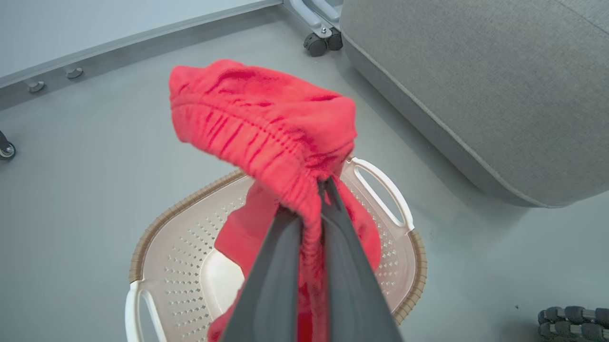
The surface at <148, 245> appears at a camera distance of 250 mm.
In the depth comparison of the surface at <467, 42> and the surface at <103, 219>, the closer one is the surface at <467, 42>.
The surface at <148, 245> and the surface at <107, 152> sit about 336 mm from each other.
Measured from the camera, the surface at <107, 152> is 465 mm away.
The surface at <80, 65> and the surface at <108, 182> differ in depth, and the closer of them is the surface at <108, 182>.
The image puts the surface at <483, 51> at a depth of 311 mm.
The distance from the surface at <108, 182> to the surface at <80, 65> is 376 mm.
